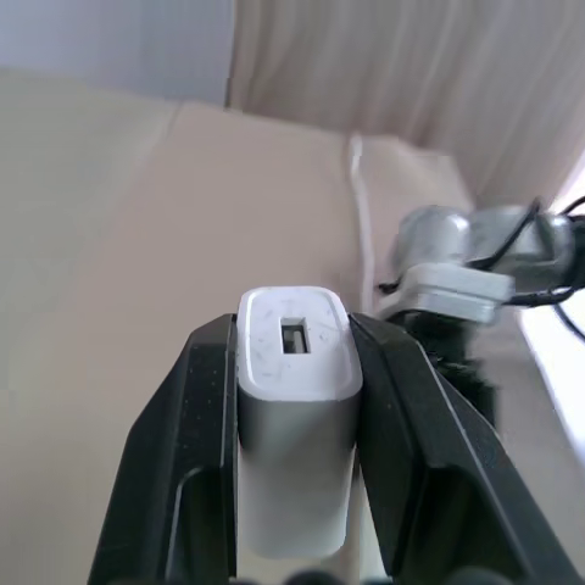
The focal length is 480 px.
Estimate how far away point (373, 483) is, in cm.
7.5
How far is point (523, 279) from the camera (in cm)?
34.7
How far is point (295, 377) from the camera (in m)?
0.080
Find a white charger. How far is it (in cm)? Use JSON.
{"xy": [297, 360], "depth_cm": 8.3}
